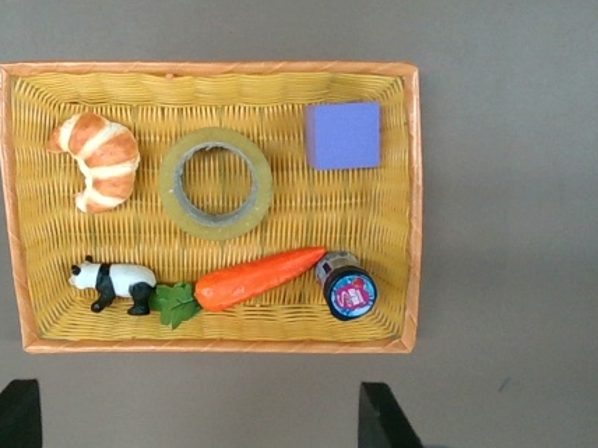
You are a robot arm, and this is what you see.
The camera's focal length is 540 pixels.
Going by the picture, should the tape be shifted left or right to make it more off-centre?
left
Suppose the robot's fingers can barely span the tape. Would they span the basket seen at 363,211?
no
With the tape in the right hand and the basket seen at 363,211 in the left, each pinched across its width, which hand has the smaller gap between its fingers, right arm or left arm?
right arm
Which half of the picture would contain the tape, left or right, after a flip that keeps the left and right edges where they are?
left
